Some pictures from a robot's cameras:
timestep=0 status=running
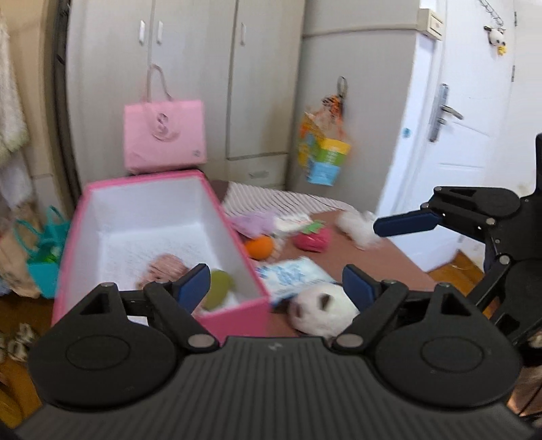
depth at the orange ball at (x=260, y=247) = 400 millimetres.
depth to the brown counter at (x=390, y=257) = 457 millimetres.
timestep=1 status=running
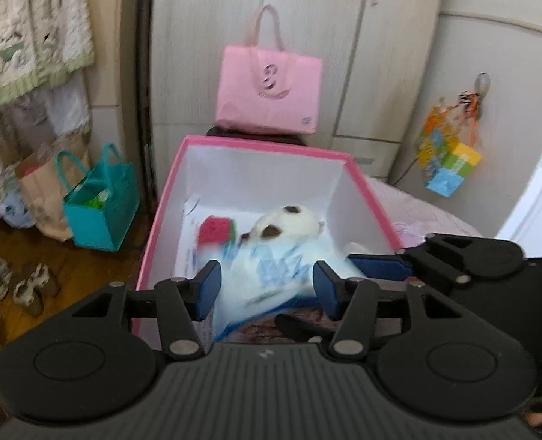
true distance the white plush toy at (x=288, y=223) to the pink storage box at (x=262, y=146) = 101 millimetres.
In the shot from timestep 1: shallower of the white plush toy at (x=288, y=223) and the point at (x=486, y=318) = The point at (x=486, y=318).
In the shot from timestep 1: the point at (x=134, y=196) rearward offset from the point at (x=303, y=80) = 208 millimetres.
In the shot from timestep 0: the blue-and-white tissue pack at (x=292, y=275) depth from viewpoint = 364 millimetres.
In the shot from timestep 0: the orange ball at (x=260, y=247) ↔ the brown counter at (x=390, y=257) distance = 261 millimetres.
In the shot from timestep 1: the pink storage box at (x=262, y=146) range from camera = 320 millimetres.
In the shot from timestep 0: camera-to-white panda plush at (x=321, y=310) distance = 273 millimetres.
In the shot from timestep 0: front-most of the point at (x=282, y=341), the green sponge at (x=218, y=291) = The point at (x=282, y=341).
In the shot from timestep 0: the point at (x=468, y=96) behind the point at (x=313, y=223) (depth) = 256 millimetres.
